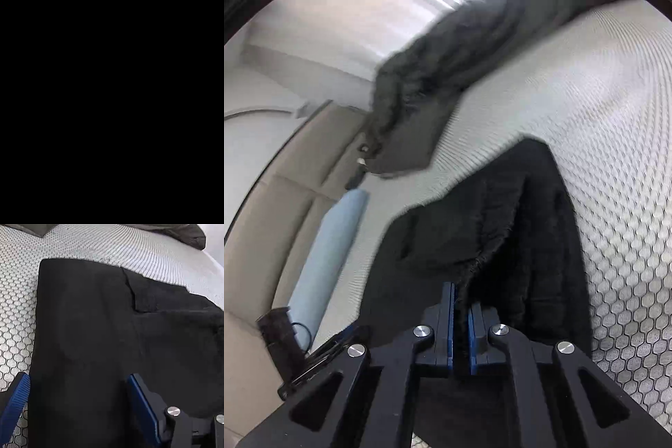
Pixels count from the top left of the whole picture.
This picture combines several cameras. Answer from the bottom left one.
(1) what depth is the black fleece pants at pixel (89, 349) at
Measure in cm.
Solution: about 14.7 cm
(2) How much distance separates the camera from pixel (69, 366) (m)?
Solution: about 0.130 m
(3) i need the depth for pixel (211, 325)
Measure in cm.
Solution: about 24.2 cm
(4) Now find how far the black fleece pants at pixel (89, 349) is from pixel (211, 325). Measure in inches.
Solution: about 7.8 in
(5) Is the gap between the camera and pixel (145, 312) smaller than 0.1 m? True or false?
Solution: false
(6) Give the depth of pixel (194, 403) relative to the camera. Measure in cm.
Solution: about 16.8 cm
